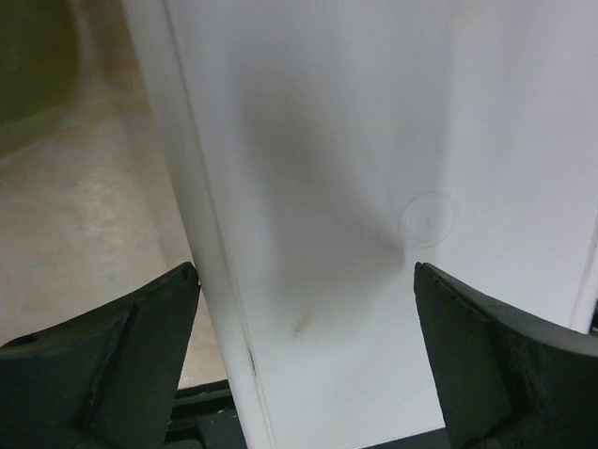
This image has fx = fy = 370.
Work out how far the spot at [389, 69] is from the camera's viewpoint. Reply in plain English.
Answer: The camera sees the spot at [389, 69] at a depth of 13.4 centimeters.
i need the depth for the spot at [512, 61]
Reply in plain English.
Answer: Along the camera's viewing axis, the spot at [512, 61] is 14.0 centimeters out.
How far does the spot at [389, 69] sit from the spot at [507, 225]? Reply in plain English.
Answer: Straight-line distance, the spot at [507, 225] to the spot at [389, 69]: 9.0 centimeters.
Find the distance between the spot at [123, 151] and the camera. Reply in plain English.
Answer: The spot at [123, 151] has a depth from the camera of 20.0 centimeters.
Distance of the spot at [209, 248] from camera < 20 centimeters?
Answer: Yes.
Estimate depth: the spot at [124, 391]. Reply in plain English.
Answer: Looking through the camera, the spot at [124, 391] is about 9.1 centimeters away.
